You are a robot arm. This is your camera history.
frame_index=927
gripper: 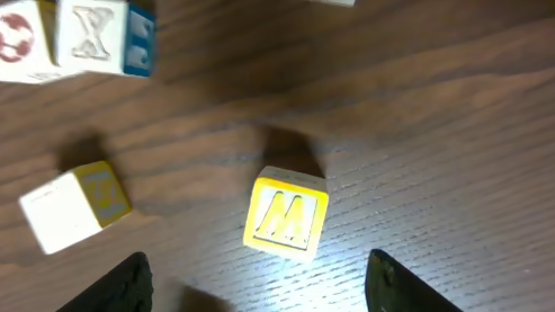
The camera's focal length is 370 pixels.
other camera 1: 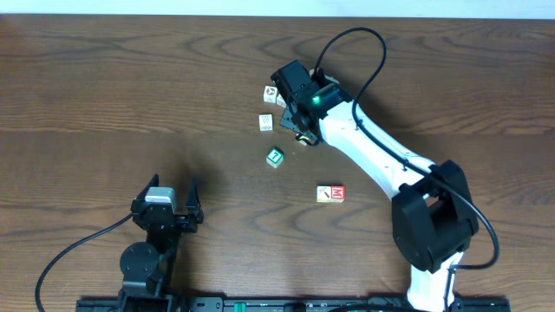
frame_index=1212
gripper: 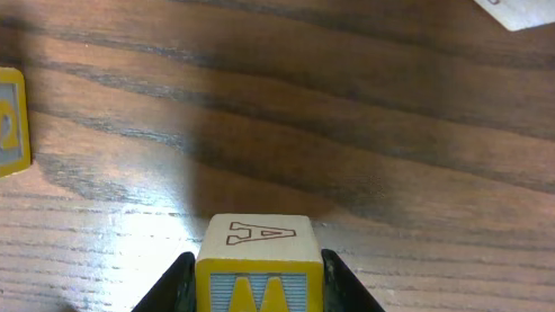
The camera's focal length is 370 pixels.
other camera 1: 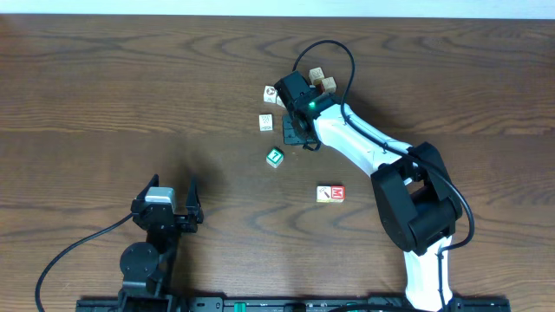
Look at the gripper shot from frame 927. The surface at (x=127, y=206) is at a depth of 181 millimetres.
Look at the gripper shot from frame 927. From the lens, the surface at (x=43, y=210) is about 155 millimetres away.
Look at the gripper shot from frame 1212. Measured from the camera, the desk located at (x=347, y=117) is 109 millimetres away.
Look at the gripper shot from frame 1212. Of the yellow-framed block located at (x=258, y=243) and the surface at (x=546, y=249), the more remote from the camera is the surface at (x=546, y=249).
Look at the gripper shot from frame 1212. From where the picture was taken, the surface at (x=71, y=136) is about 107 millimetres away.
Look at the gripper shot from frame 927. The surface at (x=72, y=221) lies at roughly 153 millimetres from the camera.
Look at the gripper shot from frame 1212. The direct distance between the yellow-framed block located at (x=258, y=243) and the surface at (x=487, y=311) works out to 87 millimetres.
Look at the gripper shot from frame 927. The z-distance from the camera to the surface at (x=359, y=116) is 169 millimetres.
